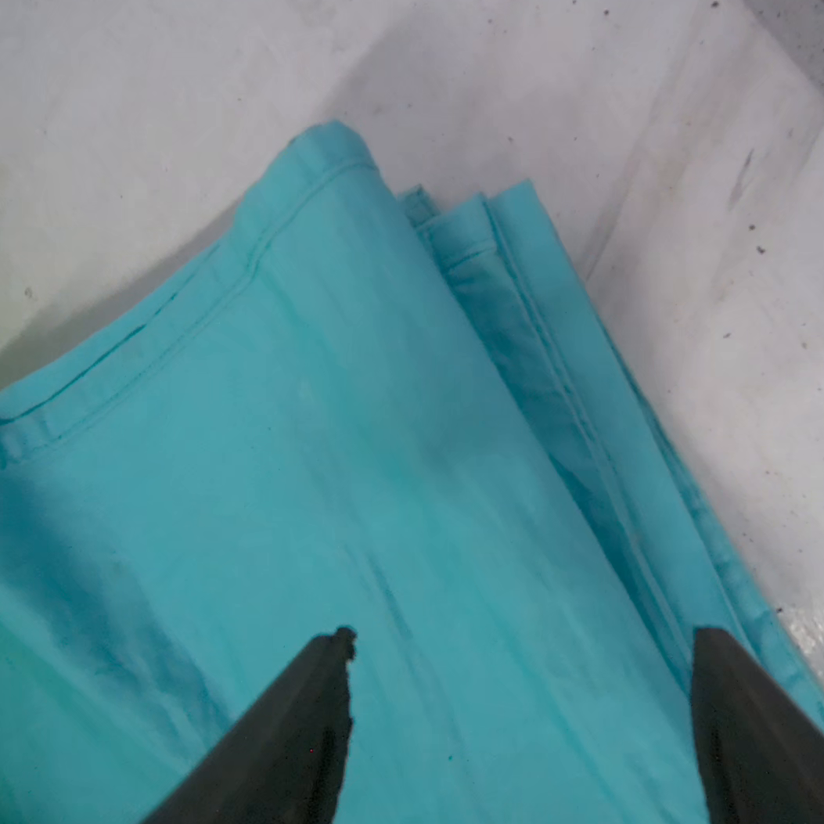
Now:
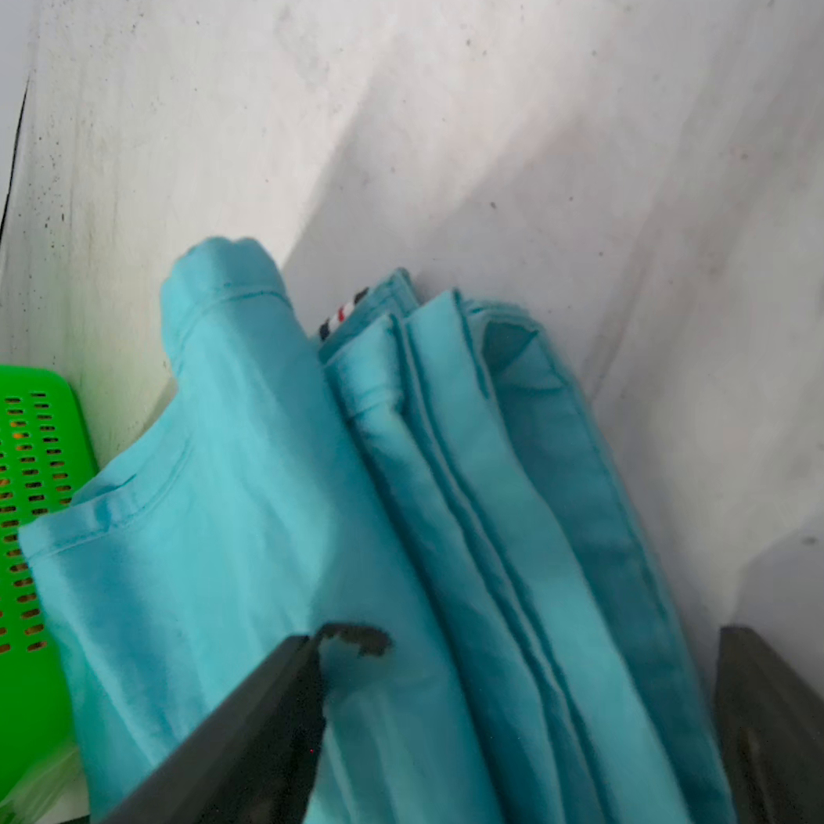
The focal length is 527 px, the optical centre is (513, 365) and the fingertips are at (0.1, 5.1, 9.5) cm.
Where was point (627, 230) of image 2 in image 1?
[616, 162]
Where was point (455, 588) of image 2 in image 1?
[537, 384]
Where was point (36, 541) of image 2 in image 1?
out of view
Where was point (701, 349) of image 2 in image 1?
[664, 234]
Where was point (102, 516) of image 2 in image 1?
out of view
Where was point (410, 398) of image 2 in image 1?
[501, 248]
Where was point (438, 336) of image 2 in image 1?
[522, 206]
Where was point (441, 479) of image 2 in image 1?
[526, 303]
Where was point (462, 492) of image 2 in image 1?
[539, 313]
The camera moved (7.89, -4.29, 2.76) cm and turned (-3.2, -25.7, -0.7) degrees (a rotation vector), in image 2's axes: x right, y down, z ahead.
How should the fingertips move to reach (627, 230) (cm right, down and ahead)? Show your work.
In image 1: (616, 162)
Lens distortion: small
Without the rotation = (616, 162) rotated by (3.2, 25.7, 0.7) degrees = (918, 79)
Parallax in x = 918 − 627 = 291 px
Pixels from centre = 918 − 513 = 405 px
Depth = (focal length × move right − pixels from centre × move ahead) / parallax = (527 × 7.89 − 405 × 2.76) / 291 = (4158.03 − 1117.8) / 291 = 3040.23 / 291 = 10.4 cm
Right of the camera ≈ 2.3 cm
Down from the camera ≈ -2.5 cm
From the fingertips = (right, down, depth) − fingertips = (2.3, -2.5, 10.4) − (0.1, 5.1, 9.5) = (2.2, -7.6, 0.9) cm
Would the fingertips close on that exact spot? no
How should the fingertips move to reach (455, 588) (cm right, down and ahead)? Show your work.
In image 1: (537, 384)
Lens distortion: small
Without the rotation = (537, 384) rotated by (3.2, 25.7, 0.7) degrees = (797, 357)
Parallax in x = 797 − 455 = 342 px
Pixels from centre = 797 − 513 = 284 px
Depth = (focal length × move right − pixels from centre × move ahead) / parallax = (527 × 7.89 − 284 × 2.76) / 342 = (4158.03 − 783.84) / 342 = 3374.19 / 342 = 9.9 cm
Right of the camera ≈ -1.1 cm
Down from the camera ≈ 3.9 cm
From the fingertips = (right, down, depth) − fingertips = (-1.1, 3.9, 9.9) − (0.1, 5.1, 9.5) = (-1.2, -1.2, 0.4) cm
Would the fingertips close on that exact spot? maybe
